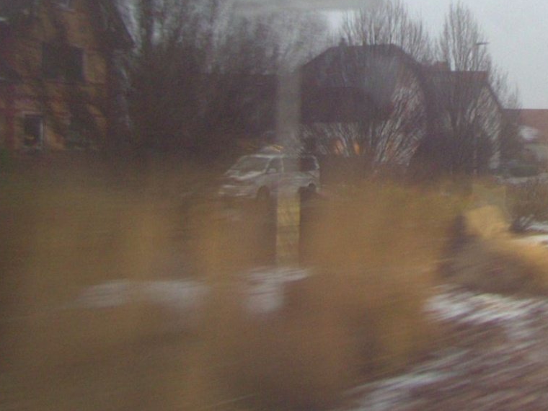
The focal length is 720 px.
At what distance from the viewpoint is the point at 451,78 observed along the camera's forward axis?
82.1ft

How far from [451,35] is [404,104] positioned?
635 cm

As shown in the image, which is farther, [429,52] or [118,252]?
[429,52]

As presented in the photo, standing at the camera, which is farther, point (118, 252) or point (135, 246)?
point (118, 252)

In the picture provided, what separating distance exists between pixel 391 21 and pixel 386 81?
1813mm

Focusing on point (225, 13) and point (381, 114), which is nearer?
point (225, 13)

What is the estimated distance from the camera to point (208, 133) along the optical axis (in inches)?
473

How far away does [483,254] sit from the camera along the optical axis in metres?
7.06

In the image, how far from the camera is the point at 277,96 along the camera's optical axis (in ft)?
41.8

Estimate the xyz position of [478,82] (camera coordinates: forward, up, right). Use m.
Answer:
(24.19, 4.12, 7.18)

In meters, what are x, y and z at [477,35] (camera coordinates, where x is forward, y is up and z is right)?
(24.97, 5.93, 7.41)

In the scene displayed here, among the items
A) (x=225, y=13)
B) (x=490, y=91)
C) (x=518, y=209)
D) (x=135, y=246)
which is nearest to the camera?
(x=135, y=246)

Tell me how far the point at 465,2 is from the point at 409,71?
6.33m

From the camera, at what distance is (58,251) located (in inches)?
175

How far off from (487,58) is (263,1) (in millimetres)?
20262

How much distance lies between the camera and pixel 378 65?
22261mm

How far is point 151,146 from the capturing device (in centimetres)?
1170

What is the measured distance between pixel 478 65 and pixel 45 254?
74.0 ft

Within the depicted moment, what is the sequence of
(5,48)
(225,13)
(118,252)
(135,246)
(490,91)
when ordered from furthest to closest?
(490,91), (5,48), (225,13), (118,252), (135,246)

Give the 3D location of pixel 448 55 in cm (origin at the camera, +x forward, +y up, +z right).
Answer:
(2507, 520, 629)

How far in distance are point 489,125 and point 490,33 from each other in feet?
11.2

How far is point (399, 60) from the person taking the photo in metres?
21.5

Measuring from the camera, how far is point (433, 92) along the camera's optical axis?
21.7m
